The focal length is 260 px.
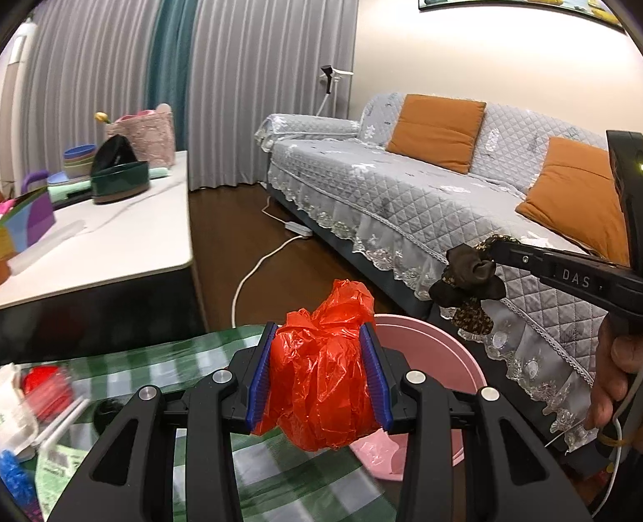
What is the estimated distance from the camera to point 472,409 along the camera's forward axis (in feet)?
0.20

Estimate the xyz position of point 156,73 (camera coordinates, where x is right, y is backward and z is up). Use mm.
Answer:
(-1170, -1162, 1342)

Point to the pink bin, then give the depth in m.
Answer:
(441, 368), 0.345 m

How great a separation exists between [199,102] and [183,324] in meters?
1.96

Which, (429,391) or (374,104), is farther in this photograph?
(374,104)

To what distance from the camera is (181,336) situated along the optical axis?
0.25 meters

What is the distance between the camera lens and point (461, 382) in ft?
1.00

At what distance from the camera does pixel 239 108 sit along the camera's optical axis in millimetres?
1682

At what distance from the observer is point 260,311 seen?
76.4cm

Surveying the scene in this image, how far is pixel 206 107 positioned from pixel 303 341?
2.09 m

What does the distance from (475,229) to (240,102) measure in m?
1.93

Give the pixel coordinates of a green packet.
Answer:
[58,463]

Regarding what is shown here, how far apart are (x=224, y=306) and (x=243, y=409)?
75.8 cm

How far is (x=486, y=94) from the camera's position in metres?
0.92

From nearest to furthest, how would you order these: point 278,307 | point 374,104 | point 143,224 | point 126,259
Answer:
point 126,259, point 143,224, point 278,307, point 374,104

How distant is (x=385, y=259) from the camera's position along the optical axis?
0.73 metres

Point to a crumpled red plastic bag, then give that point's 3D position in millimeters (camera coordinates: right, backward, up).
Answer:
(325, 380), at (1, -92, -46)

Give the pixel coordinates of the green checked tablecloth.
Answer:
(221,359)

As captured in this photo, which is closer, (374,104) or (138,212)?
(138,212)

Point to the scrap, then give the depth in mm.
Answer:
(466,284), 179 mm

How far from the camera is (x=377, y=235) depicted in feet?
2.48

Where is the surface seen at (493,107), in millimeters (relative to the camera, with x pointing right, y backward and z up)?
(841, -871, 758)

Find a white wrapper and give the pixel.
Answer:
(4, 409)
